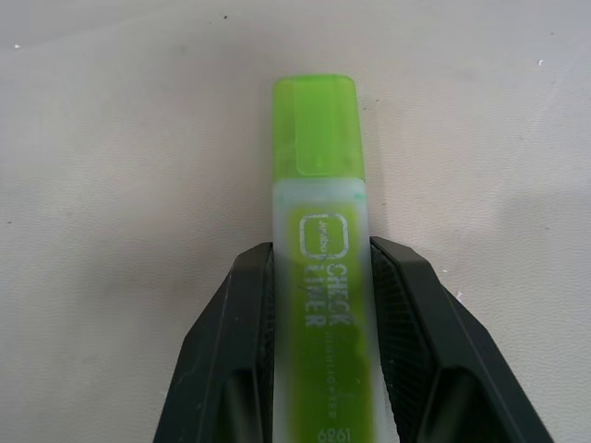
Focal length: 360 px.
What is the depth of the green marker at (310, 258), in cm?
8.3
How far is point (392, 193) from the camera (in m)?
0.108
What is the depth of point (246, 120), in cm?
11.4
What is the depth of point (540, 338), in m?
0.096
